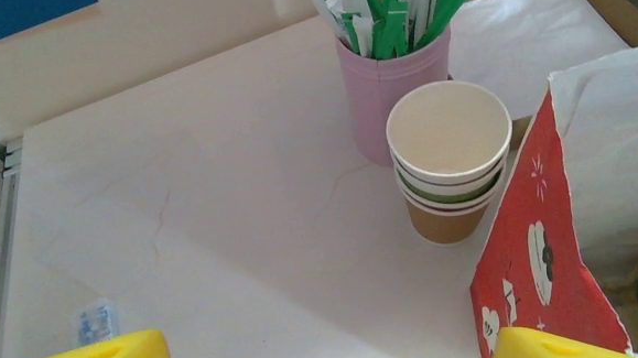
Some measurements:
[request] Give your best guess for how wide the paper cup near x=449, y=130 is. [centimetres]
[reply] ~8.6 centimetres
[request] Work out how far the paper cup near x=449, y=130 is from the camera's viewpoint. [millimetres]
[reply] ~318 millimetres
